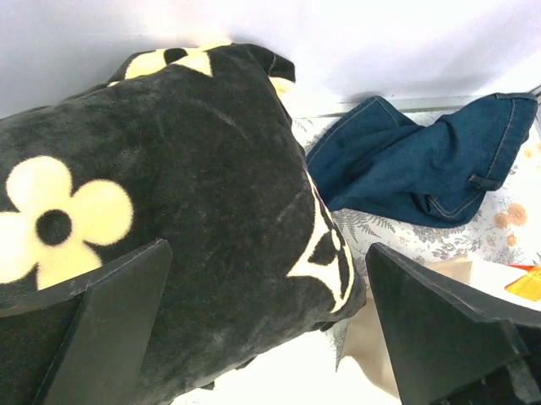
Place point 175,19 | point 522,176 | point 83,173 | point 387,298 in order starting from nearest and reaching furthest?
point 387,298, point 83,173, point 175,19, point 522,176

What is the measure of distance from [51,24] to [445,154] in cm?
54.2

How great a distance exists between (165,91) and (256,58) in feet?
0.533

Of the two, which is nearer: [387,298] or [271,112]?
[387,298]

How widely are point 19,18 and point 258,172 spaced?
292 mm

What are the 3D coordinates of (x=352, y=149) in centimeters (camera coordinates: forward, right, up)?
(56.8, 13.8, 9.9)

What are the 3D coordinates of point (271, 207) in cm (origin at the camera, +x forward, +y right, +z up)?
(29.6, -0.1, -0.1)

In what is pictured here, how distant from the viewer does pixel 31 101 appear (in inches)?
17.49

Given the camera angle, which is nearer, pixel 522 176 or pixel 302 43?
pixel 302 43

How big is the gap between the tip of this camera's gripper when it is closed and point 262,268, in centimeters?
14.4

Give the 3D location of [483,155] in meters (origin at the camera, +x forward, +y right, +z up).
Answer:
(0.531, 0.345, 0.084)

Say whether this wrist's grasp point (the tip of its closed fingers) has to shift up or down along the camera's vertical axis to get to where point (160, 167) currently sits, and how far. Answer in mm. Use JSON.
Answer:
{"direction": "up", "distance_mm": 50}

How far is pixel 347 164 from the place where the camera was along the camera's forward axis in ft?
1.840

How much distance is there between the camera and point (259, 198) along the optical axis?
0.291 m

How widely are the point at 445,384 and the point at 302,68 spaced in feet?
1.600

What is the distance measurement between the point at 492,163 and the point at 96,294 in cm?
62.1

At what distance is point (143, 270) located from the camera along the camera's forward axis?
0.122 meters

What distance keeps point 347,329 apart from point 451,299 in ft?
1.478

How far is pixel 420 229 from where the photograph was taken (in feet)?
1.879

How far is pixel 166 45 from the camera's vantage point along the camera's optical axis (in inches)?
15.64

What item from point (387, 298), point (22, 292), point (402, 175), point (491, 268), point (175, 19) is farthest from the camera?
point (402, 175)

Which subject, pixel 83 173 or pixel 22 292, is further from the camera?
pixel 83 173

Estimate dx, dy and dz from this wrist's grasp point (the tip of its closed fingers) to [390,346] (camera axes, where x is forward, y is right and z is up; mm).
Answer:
(-28, 47, -33)

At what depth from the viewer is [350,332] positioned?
485mm

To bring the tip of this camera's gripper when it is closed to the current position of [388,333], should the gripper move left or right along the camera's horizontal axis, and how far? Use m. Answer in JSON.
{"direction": "right", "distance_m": 0.047}

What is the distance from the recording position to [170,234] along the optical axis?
10.00 inches

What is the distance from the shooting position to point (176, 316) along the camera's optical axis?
0.853 ft
